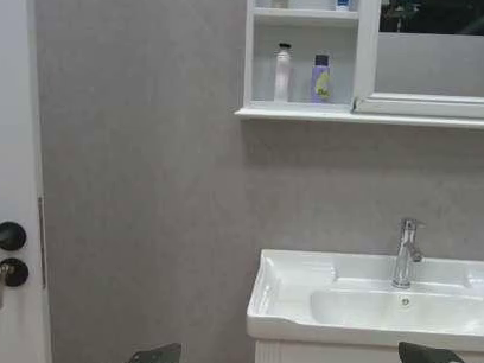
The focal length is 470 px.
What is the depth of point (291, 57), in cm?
123.8
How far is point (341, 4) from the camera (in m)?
1.163
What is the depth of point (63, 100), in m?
1.298
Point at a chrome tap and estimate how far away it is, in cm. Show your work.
Pixel: (408, 249)
Edge pixels: (403, 289), (414, 220)
Size in the image = sqrt((414 - 403)^2 + (289 - 220)^2) = 70 px
Actual size ≈ 19.3 cm
Depth = focal length * actual size / size in the image = 470 * 19.3 / 70 = 129.6 cm
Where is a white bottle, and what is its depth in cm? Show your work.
Pixel: (284, 55)
Edge pixels: (281, 101), (284, 43)
Size in the image = sqrt((284 - 281)^2 + (101 - 43)^2) = 58 px
Actual size ≈ 14.7 cm
Depth = focal length * actual size / size in the image = 470 * 14.7 / 58 = 119.1 cm
